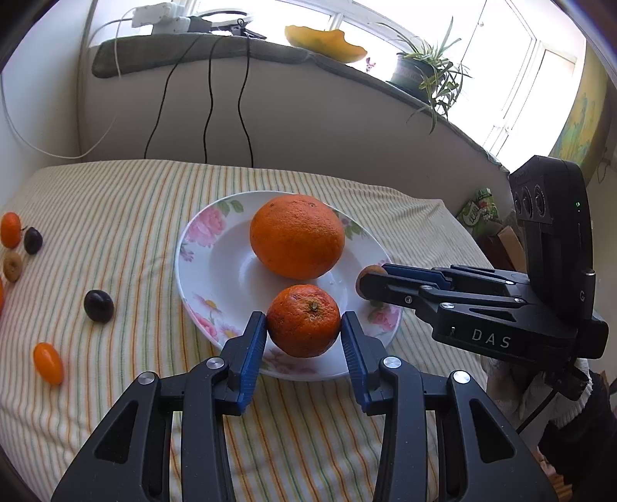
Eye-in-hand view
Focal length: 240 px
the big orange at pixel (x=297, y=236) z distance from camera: 6.1in
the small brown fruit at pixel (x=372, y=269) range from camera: 6.7in
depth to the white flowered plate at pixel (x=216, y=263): 6.8in
